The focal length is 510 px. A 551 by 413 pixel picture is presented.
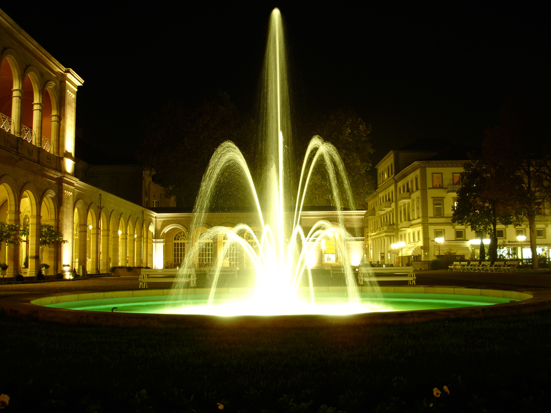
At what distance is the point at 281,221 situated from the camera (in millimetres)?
17422

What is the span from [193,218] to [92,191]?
12.2m

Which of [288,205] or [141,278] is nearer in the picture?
[141,278]

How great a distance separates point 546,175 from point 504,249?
22.1m

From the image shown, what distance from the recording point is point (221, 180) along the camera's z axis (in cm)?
4322

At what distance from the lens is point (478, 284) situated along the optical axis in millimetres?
15906

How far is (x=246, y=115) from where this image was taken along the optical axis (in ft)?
143

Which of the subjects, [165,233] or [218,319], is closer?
[218,319]

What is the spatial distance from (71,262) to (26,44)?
1119 cm

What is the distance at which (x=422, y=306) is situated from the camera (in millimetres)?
11344

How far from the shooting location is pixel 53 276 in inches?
965

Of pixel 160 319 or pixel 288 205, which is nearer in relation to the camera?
pixel 160 319

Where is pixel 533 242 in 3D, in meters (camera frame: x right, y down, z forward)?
(16.52, 2.31, 32.53)

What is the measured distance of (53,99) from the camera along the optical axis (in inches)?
1083

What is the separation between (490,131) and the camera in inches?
1313

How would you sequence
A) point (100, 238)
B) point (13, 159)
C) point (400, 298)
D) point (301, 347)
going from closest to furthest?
point (301, 347) < point (400, 298) < point (13, 159) < point (100, 238)

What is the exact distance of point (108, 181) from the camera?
51156 mm

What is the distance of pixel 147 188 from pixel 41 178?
99.8 ft

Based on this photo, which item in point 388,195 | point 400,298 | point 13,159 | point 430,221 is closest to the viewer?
point 400,298

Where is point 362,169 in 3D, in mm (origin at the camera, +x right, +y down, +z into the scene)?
(7127, -2990, 41469)

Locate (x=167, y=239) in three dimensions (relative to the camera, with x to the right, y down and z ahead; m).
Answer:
(-9.30, 2.83, 43.88)

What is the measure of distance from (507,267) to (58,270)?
1031 inches

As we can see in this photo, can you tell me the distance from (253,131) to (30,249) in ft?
74.2
